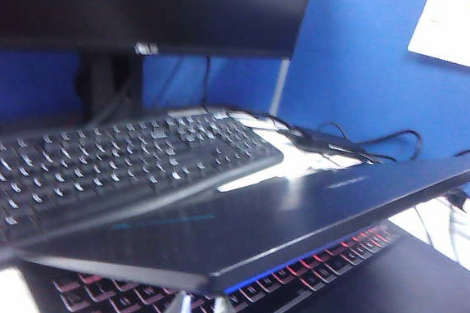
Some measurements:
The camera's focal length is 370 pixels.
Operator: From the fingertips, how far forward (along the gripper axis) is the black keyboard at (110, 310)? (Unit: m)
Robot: 0.101 meters more.
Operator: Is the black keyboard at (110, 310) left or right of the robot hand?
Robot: Hmm, left.
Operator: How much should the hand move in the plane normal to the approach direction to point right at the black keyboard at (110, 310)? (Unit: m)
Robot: It's 0.077 meters left and 0.138 meters down in the gripper's frame.
